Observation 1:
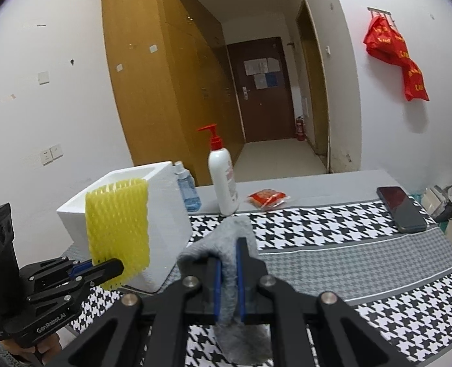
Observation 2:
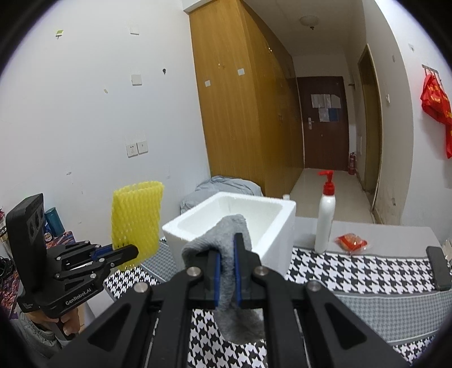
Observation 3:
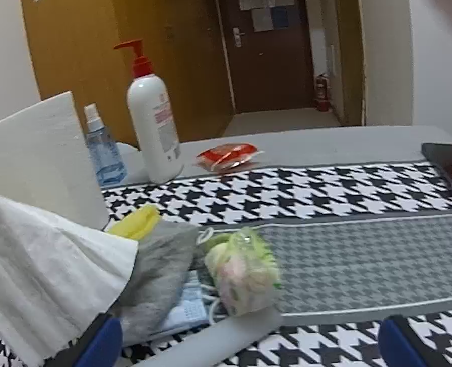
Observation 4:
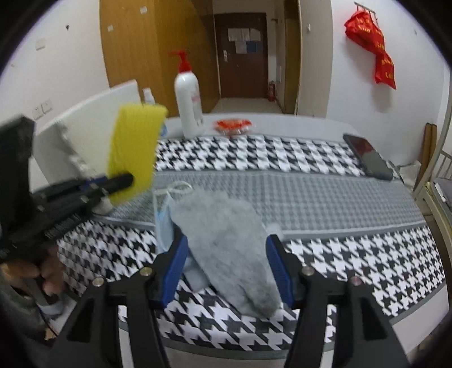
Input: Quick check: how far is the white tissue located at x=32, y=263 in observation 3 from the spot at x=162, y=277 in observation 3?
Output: Around 8 cm, point to point.
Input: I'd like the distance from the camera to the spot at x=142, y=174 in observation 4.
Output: The camera is 18 cm from the spot at x=142, y=174 in observation 4.
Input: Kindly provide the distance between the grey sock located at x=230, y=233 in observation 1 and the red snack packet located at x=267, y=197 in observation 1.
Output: 33 cm
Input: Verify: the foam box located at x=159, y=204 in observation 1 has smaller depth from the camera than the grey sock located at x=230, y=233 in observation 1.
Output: Nope.
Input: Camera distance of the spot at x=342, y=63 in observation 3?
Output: The spot at x=342, y=63 in observation 3 sits about 248 cm away.
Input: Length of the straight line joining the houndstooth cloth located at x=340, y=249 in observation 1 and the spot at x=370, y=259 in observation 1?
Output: About 6 cm, straight-line.
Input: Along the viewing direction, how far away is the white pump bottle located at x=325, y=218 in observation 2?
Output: Roughly 33 cm.
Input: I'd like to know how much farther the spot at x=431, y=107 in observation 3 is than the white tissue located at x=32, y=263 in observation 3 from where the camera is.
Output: 95 cm behind.
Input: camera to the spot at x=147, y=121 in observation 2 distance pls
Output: About 112 cm.
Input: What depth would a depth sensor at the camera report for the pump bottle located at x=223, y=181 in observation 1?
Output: Depth: 41 cm.
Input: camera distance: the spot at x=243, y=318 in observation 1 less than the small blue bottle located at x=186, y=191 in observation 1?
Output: Yep.
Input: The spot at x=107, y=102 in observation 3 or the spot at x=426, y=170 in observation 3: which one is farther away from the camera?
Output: The spot at x=107, y=102 in observation 3 is deeper.
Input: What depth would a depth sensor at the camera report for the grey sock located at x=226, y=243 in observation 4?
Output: Estimated at 16 cm.
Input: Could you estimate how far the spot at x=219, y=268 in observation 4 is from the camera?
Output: Somewhere near 15 cm.
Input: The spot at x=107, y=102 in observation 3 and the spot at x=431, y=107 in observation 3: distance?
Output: I get 152 cm.
